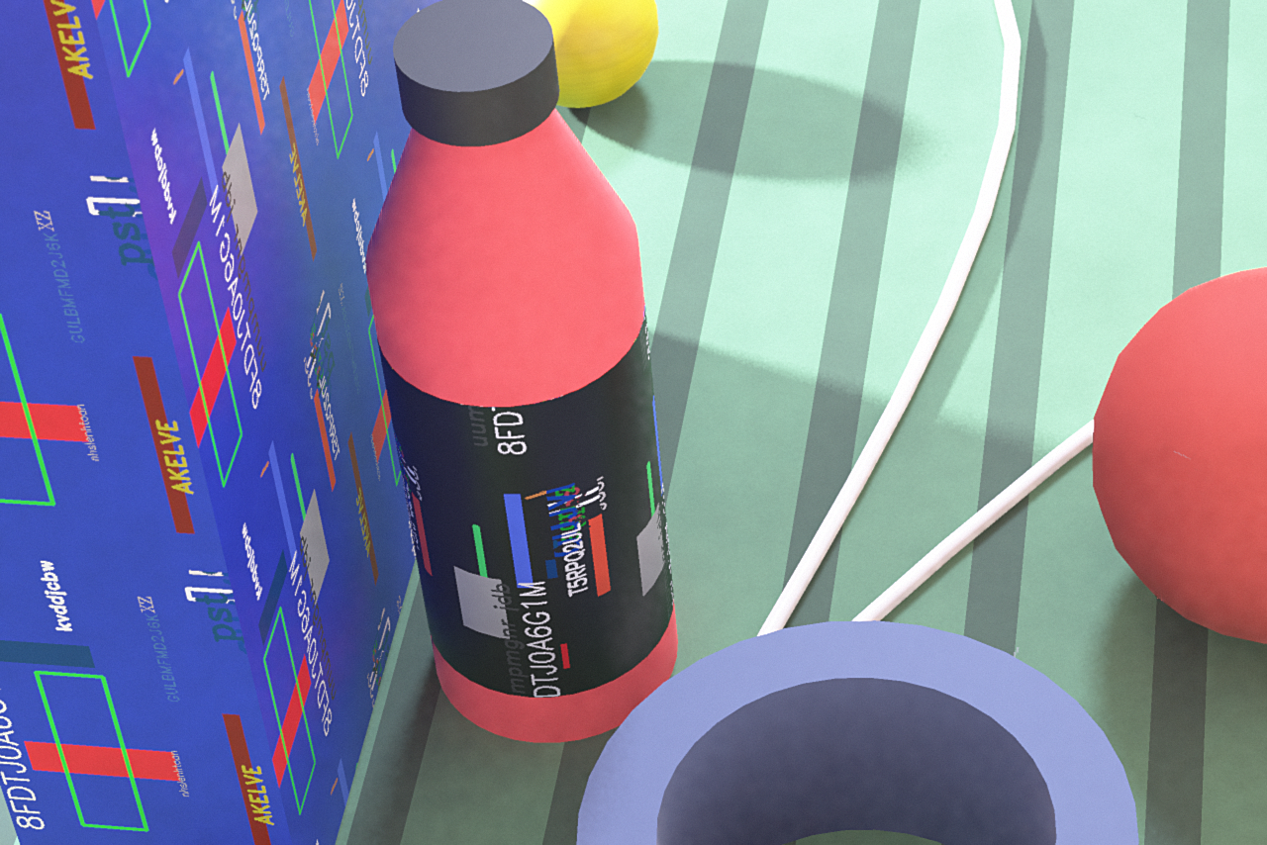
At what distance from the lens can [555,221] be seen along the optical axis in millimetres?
607

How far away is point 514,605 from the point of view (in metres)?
0.663

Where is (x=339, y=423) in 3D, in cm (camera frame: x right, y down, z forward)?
(-6.1, 0.0, 66.1)

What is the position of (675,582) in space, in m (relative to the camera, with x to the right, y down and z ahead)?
(0.010, 0.036, 0.725)

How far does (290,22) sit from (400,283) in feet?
0.177

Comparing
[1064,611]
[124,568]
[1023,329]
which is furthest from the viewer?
[1023,329]

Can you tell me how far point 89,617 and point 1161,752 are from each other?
23.0 cm

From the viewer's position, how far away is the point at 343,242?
657 mm

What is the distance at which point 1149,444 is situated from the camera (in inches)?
26.08

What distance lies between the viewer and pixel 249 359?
0.594 m

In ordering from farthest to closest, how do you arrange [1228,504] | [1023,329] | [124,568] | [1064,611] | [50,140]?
1. [1023,329]
2. [1064,611]
3. [1228,504]
4. [124,568]
5. [50,140]

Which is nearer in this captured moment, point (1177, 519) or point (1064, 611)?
point (1177, 519)

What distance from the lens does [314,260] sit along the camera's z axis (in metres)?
0.635

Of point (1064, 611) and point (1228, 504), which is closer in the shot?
point (1228, 504)

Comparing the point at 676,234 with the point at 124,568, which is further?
the point at 676,234

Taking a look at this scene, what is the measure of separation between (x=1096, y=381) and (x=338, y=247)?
0.204m

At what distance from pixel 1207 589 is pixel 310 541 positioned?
185 mm

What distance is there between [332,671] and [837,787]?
0.353 ft

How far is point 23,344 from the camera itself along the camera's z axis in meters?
0.554

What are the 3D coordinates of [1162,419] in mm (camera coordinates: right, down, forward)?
(109, -1, 661)

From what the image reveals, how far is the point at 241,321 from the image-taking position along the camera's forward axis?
0.587 m

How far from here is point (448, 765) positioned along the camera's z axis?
691 millimetres

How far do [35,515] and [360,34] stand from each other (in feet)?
0.440
